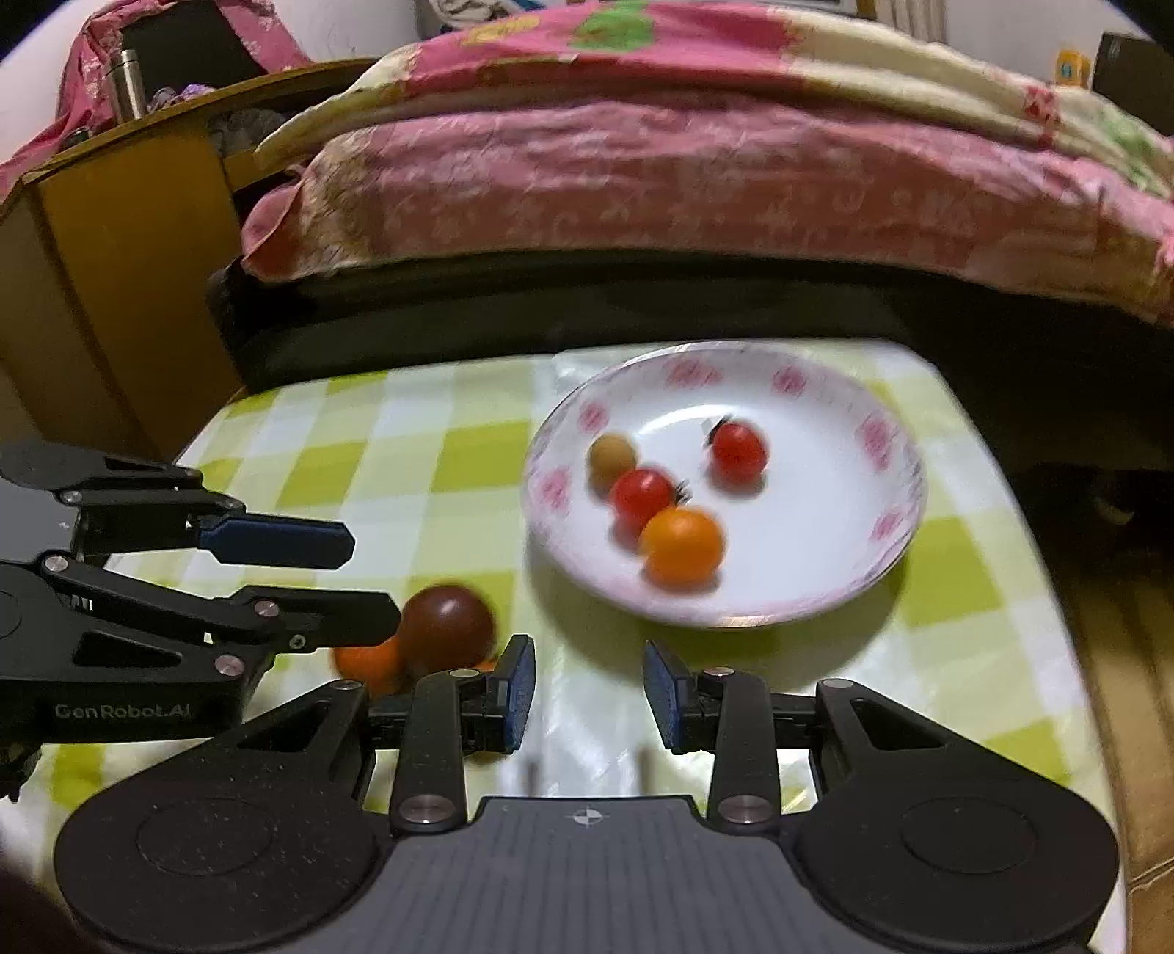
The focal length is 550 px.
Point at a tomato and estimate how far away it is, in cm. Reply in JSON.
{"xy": [682, 541], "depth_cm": 21.0}
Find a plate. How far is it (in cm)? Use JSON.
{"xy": [837, 508], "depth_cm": 23.5}
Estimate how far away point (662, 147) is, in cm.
27.9
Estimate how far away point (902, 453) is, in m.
0.222
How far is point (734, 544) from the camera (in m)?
0.235
